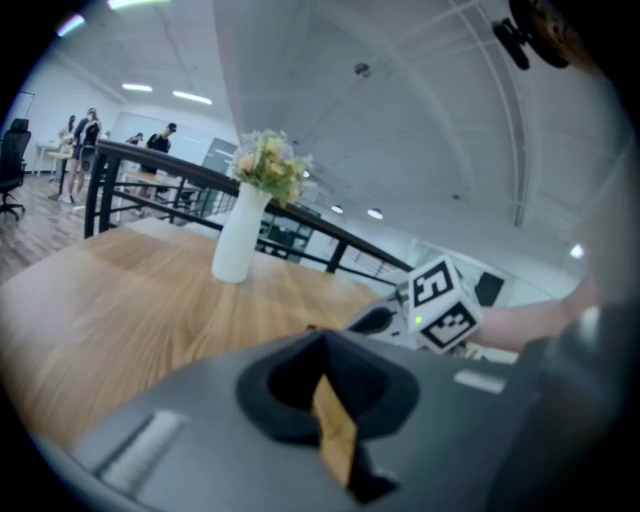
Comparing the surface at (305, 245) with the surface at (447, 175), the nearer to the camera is the surface at (447, 175).
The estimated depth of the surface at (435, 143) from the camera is 216 cm.
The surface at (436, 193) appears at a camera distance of 340 cm.
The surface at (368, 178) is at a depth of 431 cm.
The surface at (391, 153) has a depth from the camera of 301 cm.
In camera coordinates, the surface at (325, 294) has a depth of 53 cm.
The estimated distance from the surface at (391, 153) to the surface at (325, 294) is 395 cm.
